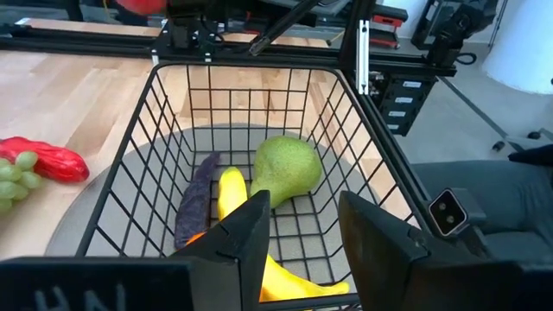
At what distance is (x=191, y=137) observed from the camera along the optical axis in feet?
1.435

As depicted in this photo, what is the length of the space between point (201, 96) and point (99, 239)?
0.310m

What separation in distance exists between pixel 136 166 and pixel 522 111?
2586mm

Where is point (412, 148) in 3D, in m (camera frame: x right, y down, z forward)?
(0.760, -0.057, 1.587)

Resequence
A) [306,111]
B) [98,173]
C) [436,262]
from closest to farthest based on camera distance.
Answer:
[436,262] < [98,173] < [306,111]

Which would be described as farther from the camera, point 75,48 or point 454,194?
point 75,48

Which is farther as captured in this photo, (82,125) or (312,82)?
(312,82)

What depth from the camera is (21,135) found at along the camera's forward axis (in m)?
0.402

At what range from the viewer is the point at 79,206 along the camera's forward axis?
0.329 m

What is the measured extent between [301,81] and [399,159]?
0.949ft

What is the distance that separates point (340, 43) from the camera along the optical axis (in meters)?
0.690

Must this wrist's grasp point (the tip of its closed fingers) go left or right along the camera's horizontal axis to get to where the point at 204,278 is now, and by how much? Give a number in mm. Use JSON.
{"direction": "left", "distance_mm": 21}

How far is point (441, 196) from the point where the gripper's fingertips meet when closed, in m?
0.295

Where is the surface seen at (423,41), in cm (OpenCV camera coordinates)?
(143.9, -115.7, 276.0)

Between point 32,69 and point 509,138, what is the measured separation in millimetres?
2216

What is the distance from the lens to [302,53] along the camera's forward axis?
2.137ft

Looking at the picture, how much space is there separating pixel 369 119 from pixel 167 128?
1.172 feet

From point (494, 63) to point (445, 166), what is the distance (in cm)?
236.3

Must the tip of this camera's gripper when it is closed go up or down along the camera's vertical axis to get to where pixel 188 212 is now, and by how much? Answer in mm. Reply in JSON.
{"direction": "down", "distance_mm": 41}

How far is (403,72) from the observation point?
0.640m

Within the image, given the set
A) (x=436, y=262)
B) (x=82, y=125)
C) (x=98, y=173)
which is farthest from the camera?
(x=82, y=125)

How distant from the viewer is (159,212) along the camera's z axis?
336 mm

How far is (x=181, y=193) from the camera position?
35.2 cm

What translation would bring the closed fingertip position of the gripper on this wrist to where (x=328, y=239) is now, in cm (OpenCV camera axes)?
(4.8, 7.7, 22.0)

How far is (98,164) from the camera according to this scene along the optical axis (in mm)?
378

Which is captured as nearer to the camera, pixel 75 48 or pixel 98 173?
pixel 98 173

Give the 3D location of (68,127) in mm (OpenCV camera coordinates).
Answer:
(-322, -47, 424)
